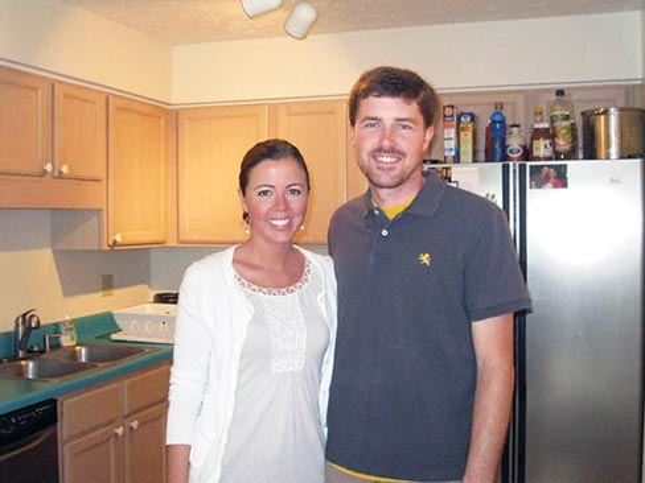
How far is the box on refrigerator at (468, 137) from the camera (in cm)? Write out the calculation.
Opposite edges: (466, 111), (466, 163)
Real size ≈ 22.4 cm
Size in the image = 163 - 111 = 52 px
Focal length ≈ 710 px
Depth = focal length × real size / size in the image = 710 × 22.4 / 52 = 305.8 cm
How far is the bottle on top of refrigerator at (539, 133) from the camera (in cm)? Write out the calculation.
Opposite edges: (541, 107), (541, 160)
Real size ≈ 22.2 cm
Size in the image = 160 - 107 = 53 px
Depth = focal length × real size / size in the image = 710 × 22.2 / 53 = 297.4 cm
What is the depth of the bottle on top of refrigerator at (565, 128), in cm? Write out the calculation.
Opposite edges: (558, 88), (567, 160)
Real size ≈ 29.7 cm
Size in the image = √((567 - 558)² + (160 - 88)²) = 73 px
Depth = focal length × real size / size in the image = 710 × 29.7 / 73 = 288.9 cm
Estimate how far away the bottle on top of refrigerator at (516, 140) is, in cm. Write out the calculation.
Opposite edges: (515, 123), (515, 161)
Real size ≈ 15.9 cm
Size in the image = 161 - 123 = 38 px
Depth = focal length × real size / size in the image = 710 × 15.9 / 38 = 297.1 cm
